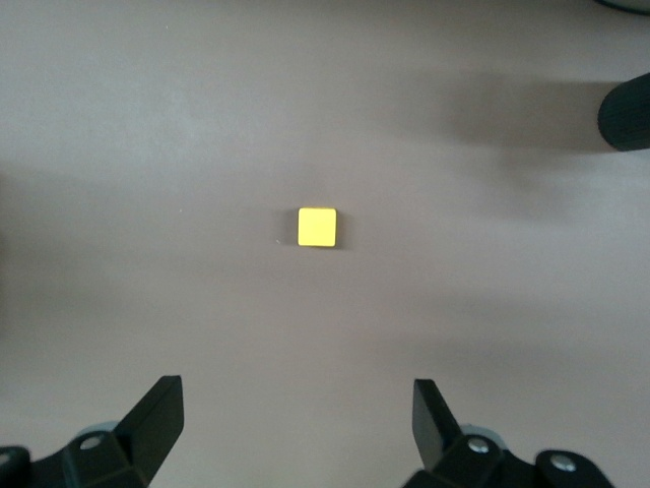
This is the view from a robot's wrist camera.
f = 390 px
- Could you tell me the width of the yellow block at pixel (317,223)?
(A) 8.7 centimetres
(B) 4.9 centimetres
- B
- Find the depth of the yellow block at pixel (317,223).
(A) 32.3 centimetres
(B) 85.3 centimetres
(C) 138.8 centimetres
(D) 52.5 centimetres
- D
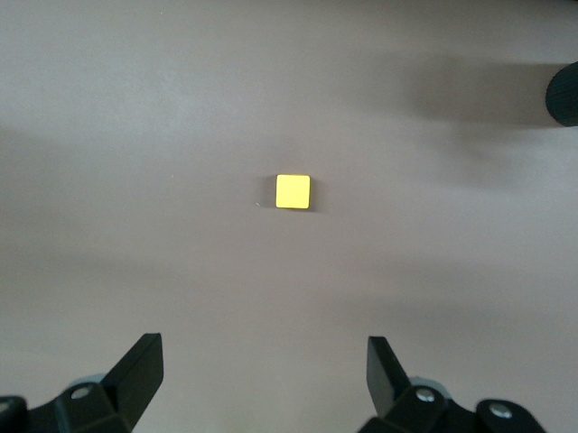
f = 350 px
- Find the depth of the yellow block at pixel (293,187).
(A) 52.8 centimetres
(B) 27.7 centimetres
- A
